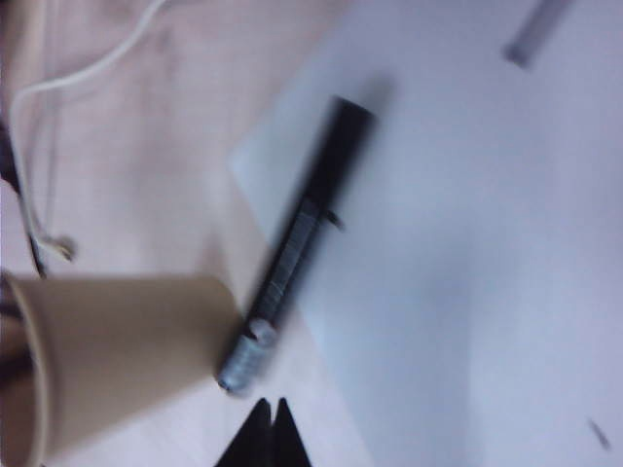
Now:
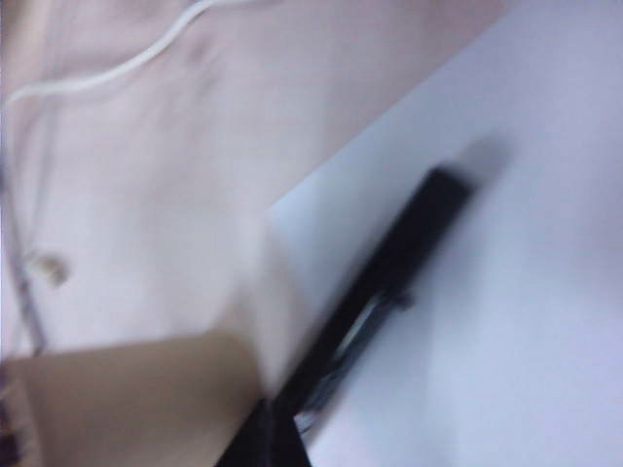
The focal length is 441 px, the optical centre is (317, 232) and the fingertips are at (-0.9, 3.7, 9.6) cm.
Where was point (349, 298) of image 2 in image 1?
[290, 220]
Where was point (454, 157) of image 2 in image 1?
[354, 93]
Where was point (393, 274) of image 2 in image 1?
[321, 195]
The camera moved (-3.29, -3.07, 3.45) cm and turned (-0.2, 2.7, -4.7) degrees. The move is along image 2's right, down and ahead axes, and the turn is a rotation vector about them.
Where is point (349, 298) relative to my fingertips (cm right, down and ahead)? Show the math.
Same point in image 1: (290, 220)
Lens distortion: small
With the camera's turn undone = (290, 220) rotated by (0.2, -2.7, 4.7) degrees = (270, 215)
Parallax in y = 215 − 298 = -83 px
Pixels from centre = 215 − 232 = -17 px
Depth = (focal length × move down − pixels from centre × move ahead) ÷ parallax = (441 × (-3.07) − (-17) × 3.45) ÷ (-83) = (-1353.87 − (-58.65)) ÷ (-83) = -1295.22 ÷ (-83) = 15.6 cm
Right of the camera = (x − centre x) × depth ÷ focal length = (349 − 317) × 15.6 ÷ 441 = 1.1 cm
Down from the camera = (y − centre y) × depth ÷ focal length = (298 − 232) × 15.6 ÷ 441 = 2.3 cm
Offset = (right, down, depth) − fingertips = (1.1, 2.3, 15.6) − (-0.9, 3.7, 9.6) = (2.0, -1.4, 6.0) cm
Between the fingers? no
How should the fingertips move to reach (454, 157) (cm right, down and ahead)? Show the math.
Same point in image 1: (354, 93)
Lens distortion: small
With the camera's turn undone = (354, 93) rotated by (0.2, -2.7, 4.7) degrees = (344, 94)
Parallax in x = 344 − 454 = -110 px
Pixels from centre = 344 − 317 = 27 px
Depth = (focal length × move right − pixels from centre × move ahead) ÷ parallax = (441 × (-3.29) − 27 × 3.45) ÷ (-110) = (-1450.89 − 93.15) ÷ (-110) = -1544.04 ÷ (-110) = 14.0 cm
Right of the camera = (x − centre x) × depth ÷ focal length = (454 − 317) × 14.0 ÷ 441 = 4.3 cm
Down from the camera = (y − centre y) × depth ÷ focal length = (157 − 232) × 14.0 ÷ 441 = -2.4 cm
Offset = (right, down, depth) − fingertips = (4.3, -2.4, 14.0) − (-0.9, 3.7, 9.6) = (5.2, -6.1, 4.4) cm
Between the fingers? no
